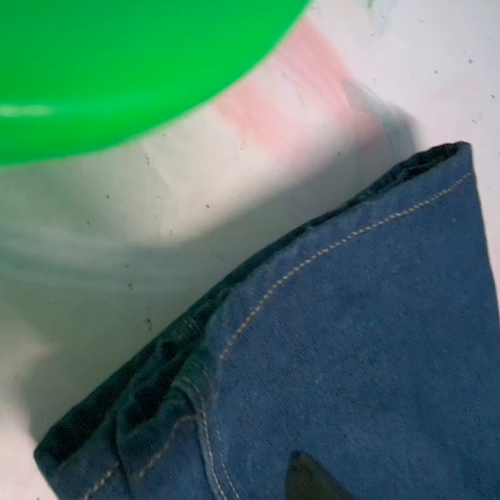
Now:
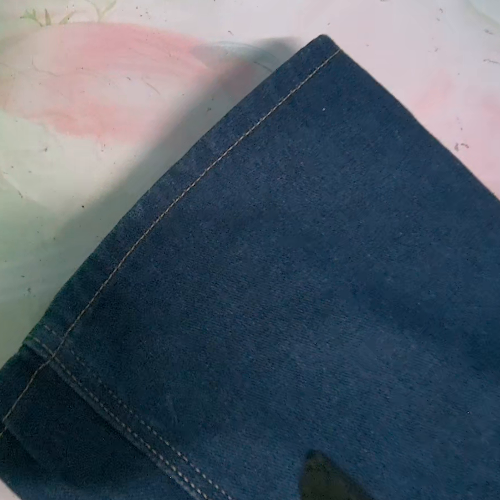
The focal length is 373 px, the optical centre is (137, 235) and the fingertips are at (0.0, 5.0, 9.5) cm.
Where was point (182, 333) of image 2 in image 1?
[275, 391]
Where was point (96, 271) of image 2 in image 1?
[240, 308]
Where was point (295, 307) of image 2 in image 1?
[366, 394]
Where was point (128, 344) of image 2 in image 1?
[235, 393]
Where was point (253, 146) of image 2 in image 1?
[396, 228]
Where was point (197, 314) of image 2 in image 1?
[292, 375]
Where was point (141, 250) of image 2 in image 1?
[275, 295]
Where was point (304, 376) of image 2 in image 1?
[351, 458]
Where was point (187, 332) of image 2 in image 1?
[279, 391]
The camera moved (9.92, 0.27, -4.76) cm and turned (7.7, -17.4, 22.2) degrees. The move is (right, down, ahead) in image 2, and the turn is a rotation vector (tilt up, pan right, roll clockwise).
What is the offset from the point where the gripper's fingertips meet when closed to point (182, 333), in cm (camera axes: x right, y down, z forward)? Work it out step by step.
In image 1: (275, 391)
Lens distortion: small
Corrected for the turn = (275, 391) rotated by (-7.7, 17.4, -22.2) degrees = (519, 385)
Disparity in x = 519 - 182 = 337 px
Pixels from centre = 519 - 137 = 382 px
Depth = (focal length * move right - pixels from centre * move ahead) / disparity = (373 * 9.92 - 382 * (-4.76)) / 337 = (3700.16 - (-1818.32)) / 337 = 5518.48 / 337 = 16.4 cm
Right of the camera: about 2.0 cm
Down from the camera: about 4.0 cm
From the fingertips = (right, down, depth) - fingertips = (2.0, 4.0, 16.4) - (0.0, 5.0, 9.5) = (2.0, -1.0, 6.9) cm
Would the fingertips close on that exact spot? no
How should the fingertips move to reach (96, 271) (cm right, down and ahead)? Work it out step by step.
In image 1: (240, 308)
Lens distortion: small
Corrected for the turn = (240, 308) rotated by (-7.7, 17.4, -22.2) degrees = (417, 299)
Disparity in x = 417 - 96 = 321 px
Pixels from centre = 417 - 137 = 280 px
Depth = (focal length * move right - pixels from centre * move ahead) / disparity = (373 * 9.92 - 280 * (-4.76)) / 321 = (3700.16 - (-1332.8)) / 321 = 5032.96 / 321 = 15.7 cm
Right of the camera = (x - centre x) * depth / focal length = (96 - 137) * 15.7 / 373 = -1.7 cm
Down from the camera = (y - centre y) * depth / focal length = (271 - 235) * 15.7 / 373 = 1.5 cm
From the fingertips = (right, down, depth) - fingertips = (-1.7, 1.5, 15.7) - (0.0, 5.0, 9.5) = (-1.7, -3.5, 6.2) cm
Would the fingertips close on that exact spot? no
